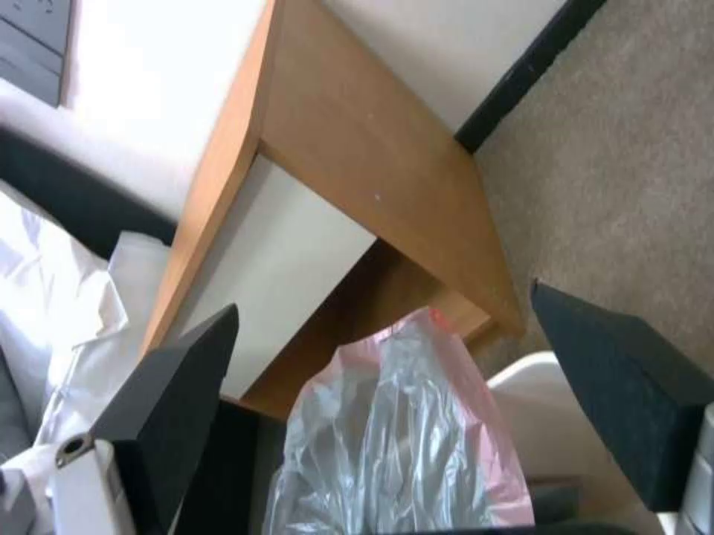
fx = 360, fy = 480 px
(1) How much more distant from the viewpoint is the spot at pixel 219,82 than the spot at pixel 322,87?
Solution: 7.4 inches
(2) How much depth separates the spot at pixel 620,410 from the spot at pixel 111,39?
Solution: 19.5 inches
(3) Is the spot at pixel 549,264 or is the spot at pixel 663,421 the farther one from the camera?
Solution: the spot at pixel 549,264
